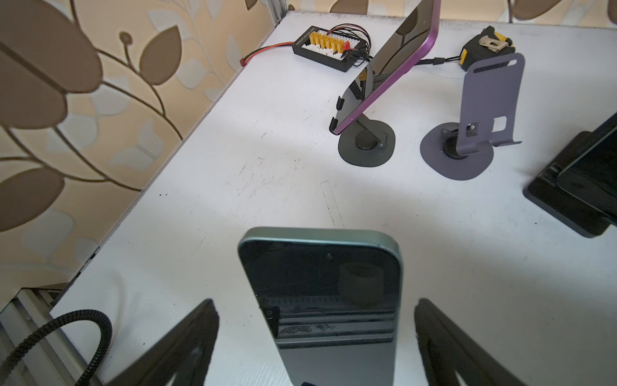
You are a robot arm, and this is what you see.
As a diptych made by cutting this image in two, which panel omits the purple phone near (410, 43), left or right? Left.
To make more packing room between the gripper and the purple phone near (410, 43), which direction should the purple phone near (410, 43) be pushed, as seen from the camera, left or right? Right.
